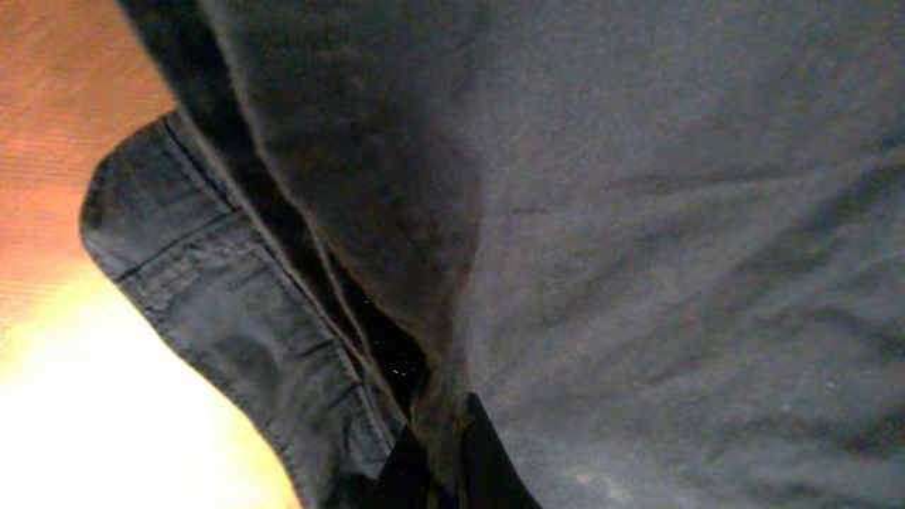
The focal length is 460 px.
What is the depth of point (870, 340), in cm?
20.0
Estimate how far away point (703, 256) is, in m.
0.181
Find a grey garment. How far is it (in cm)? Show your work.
Pixel: (174, 242)
Opposite edges: (189, 363), (294, 284)
Size in the image = √((294 − 189)² + (363 − 284)²) = 131 px
Real size ≈ 4.3 cm
Depth = focal length × real size / size in the image = 460 × 4.3 / 131 = 15.1 cm
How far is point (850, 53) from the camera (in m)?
0.166
